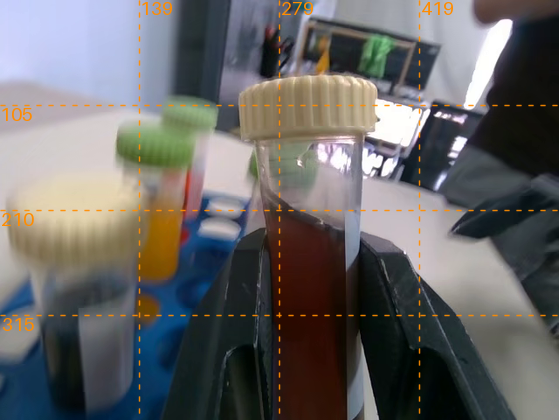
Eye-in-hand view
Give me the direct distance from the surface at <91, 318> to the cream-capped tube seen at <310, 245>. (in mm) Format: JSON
{"value_mm": 77}
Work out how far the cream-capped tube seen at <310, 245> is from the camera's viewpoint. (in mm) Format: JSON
{"value_mm": 78}
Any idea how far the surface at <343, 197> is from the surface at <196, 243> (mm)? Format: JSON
{"value_mm": 168}
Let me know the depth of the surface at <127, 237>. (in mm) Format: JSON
{"value_mm": 105}
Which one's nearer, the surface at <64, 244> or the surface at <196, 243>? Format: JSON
{"value": "surface at <64, 244>"}
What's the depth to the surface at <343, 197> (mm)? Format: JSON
{"value_mm": 78}
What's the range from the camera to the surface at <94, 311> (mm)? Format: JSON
{"value_mm": 106}
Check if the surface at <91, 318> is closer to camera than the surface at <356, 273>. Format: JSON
{"value": false}
